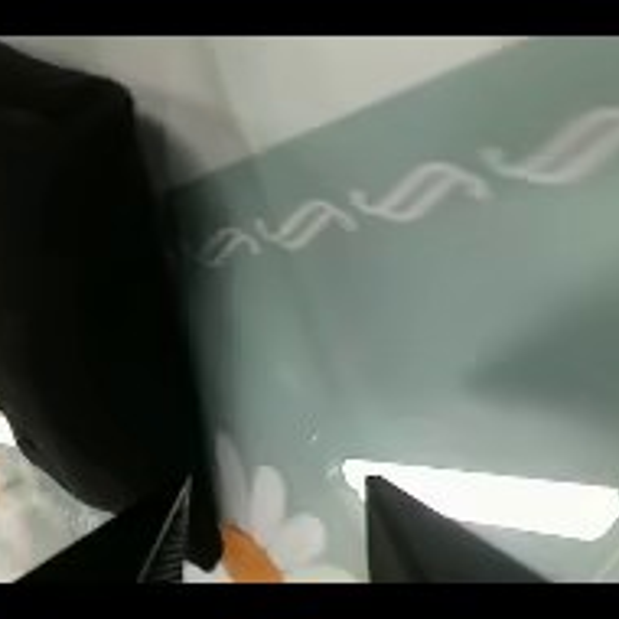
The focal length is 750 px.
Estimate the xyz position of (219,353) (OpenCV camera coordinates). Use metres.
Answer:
(-0.028, 0.014, 0.230)

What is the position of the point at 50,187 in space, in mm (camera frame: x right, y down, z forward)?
(-65, -31, 187)

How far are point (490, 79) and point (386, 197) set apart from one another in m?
0.034

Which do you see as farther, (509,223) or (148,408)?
(148,408)

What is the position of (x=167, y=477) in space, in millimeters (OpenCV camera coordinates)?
(-46, 54, 236)

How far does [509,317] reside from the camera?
0.149 meters

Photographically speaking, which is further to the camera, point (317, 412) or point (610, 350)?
point (317, 412)

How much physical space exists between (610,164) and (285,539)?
0.170 m

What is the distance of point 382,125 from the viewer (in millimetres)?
154

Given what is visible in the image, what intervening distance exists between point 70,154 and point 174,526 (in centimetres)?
9.7

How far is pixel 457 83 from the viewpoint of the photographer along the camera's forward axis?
139mm

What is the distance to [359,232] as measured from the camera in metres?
0.169

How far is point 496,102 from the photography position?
0.135 metres

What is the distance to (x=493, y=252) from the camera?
146 mm

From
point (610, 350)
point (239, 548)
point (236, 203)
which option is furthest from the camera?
point (239, 548)

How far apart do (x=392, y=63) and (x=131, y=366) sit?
11.6cm

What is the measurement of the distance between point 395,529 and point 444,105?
0.292 ft

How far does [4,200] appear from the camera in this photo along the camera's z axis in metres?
0.185

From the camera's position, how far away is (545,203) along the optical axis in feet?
0.442

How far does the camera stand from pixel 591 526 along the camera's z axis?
15.4 centimetres

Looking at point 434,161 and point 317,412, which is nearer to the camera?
point 434,161

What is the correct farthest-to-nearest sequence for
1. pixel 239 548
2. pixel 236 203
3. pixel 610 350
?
pixel 239 548, pixel 236 203, pixel 610 350

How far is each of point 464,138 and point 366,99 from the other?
0.024m
